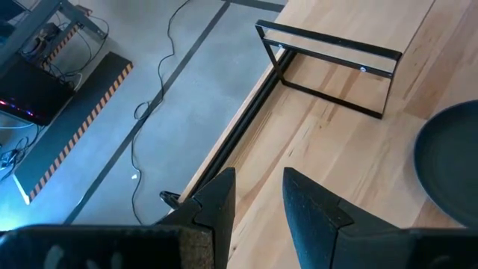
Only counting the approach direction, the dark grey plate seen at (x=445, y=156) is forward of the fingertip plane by 23 cm.
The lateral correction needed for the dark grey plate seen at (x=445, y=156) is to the right.
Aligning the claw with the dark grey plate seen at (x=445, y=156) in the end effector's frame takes 29 cm right and 9 cm down.
